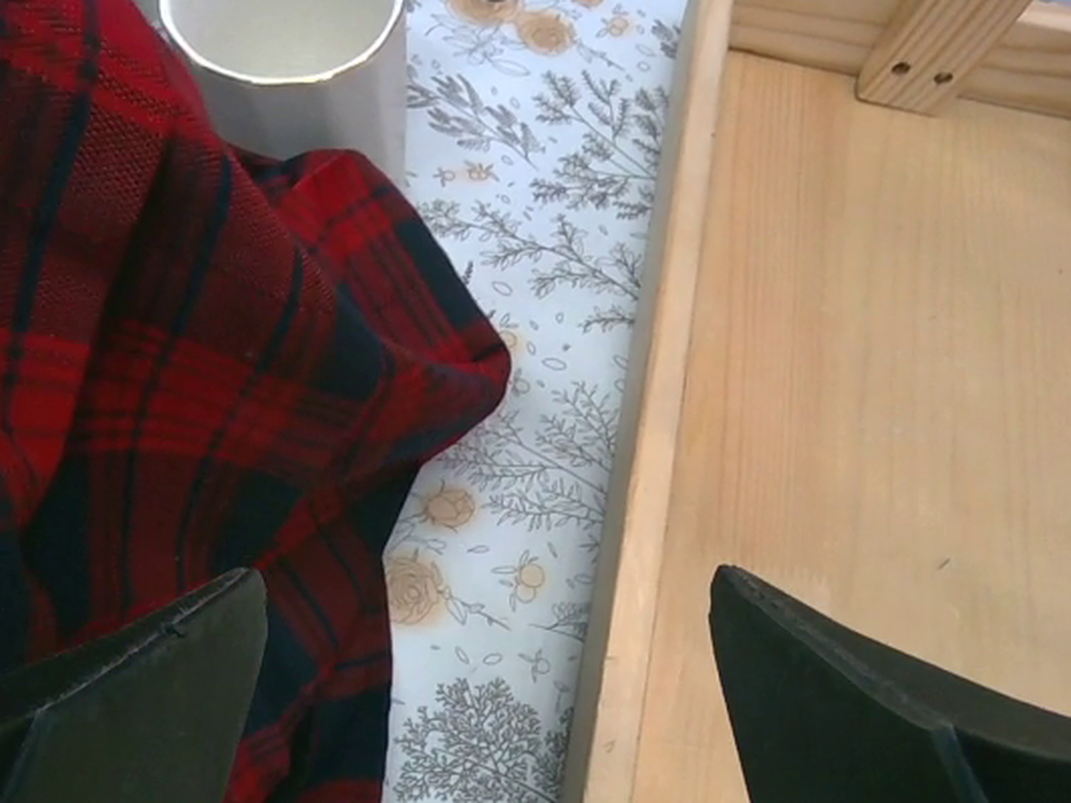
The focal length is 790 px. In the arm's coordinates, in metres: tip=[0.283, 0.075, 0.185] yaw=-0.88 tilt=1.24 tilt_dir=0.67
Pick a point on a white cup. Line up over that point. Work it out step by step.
White cup: at (335, 93)
Going straight down, the gripper lands at: (463, 690)
Error right in the image ≈ -0.050 m
Error up in the image ≈ 0.186 m
Image right, in the arm's axes = (cos(yaw), sin(yaw)) = (cos(-0.88), sin(-0.88)) = (0.637, -0.771)
Image up, in the arm's axes = (-sin(yaw), cos(yaw)) = (0.771, 0.637)
Move = error right × image right + error up × image up = -0.050 × (0.637, -0.771) + 0.186 × (0.771, 0.637) = (0.112, 0.157) m
Target = tip + move = (0.283, 0.075) + (0.112, 0.157) = (0.395, 0.232) m
Distance to move = √(0.112² + 0.157²) = 0.193 m
Lined up before moving (within 0.02 m)? 0.193 ≥ 0.02, so no
